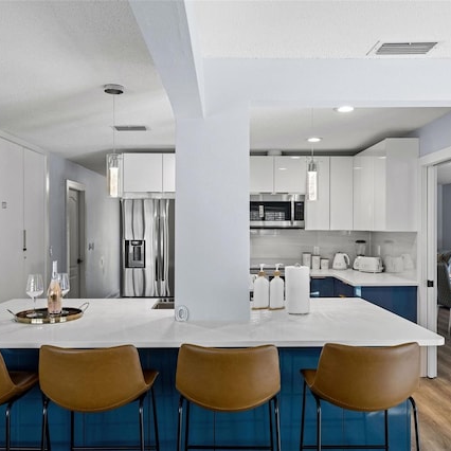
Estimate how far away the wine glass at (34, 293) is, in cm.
254.5
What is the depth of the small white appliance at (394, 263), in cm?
485.2
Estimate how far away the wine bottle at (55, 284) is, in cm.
258.2
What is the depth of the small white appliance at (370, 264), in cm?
508.4
